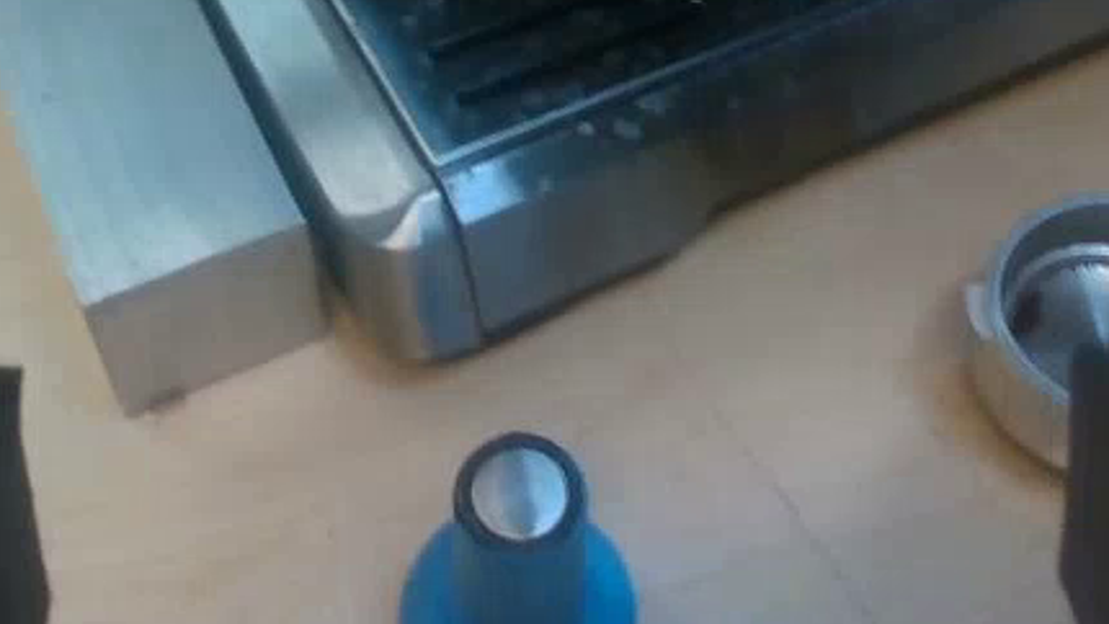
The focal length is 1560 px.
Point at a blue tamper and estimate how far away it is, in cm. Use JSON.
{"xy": [519, 591], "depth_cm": 29.3}
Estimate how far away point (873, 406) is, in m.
0.37
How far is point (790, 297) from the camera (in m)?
0.39
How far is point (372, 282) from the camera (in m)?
0.35
